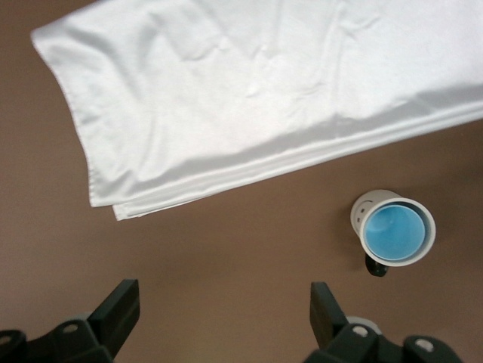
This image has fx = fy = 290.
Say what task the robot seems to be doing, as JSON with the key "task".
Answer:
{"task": "possibly handling a cloth or a mug on a table"}
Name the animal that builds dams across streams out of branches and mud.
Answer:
The beaver builds dams across streams out of branches and mud.
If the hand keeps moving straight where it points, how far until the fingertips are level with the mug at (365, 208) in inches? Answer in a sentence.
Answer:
Looking down the gripper's axis, the fingertips are behind the mug at (365, 208) by 9.6 inches.
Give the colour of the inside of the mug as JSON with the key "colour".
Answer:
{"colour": "light blue"}
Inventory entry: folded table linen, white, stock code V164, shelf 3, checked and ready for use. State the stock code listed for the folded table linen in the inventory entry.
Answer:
The stock code listed for the folded table linen is V164.
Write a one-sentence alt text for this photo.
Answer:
A gripper's two black fingers reach over a brown surface holding a folded white cloth and a small mug.
